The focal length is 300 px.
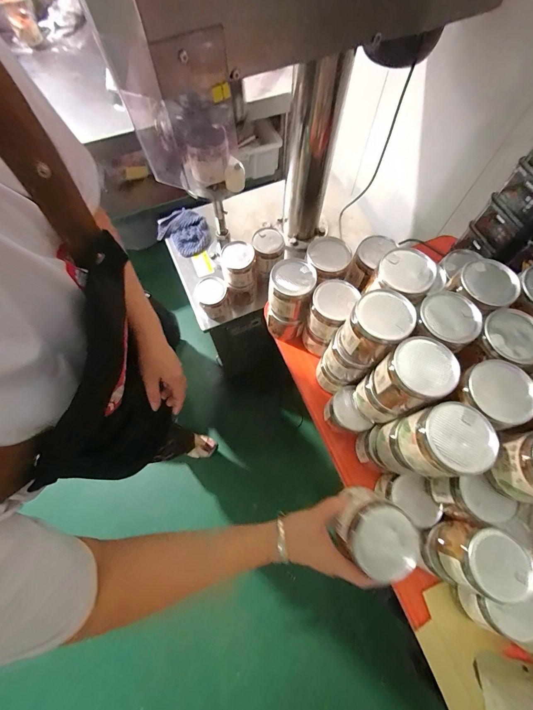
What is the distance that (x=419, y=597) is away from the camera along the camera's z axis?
0.493 meters

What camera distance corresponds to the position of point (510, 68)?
554 millimetres

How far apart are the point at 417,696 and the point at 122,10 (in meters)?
1.853

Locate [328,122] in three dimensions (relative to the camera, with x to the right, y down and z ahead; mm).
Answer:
(138, -519, 679)

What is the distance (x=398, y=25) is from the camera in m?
0.467

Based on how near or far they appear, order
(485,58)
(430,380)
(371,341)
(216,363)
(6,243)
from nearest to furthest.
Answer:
(6,243)
(430,380)
(371,341)
(485,58)
(216,363)

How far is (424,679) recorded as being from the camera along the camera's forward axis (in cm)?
107.5

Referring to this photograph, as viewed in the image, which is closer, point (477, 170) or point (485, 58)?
point (485, 58)

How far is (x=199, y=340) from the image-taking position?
1.437 metres

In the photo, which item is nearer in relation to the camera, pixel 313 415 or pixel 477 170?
pixel 313 415

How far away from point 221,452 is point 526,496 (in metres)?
1.068

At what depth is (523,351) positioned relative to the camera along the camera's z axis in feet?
1.288

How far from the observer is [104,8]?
34.8 cm

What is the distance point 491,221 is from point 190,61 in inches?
22.62

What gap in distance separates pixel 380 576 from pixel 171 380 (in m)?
0.391

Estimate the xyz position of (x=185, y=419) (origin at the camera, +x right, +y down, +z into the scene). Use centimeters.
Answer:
(-34.6, 27.7, 130.0)

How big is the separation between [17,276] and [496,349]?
0.515 meters

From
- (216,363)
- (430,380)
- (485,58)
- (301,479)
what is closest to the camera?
(430,380)

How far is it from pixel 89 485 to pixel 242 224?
103.7 centimetres

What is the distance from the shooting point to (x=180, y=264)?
0.915 metres

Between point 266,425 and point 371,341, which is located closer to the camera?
point 371,341

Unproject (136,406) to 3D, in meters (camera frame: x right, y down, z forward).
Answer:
(-0.291, 0.117, 0.682)

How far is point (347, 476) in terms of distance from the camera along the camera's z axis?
1.873 feet
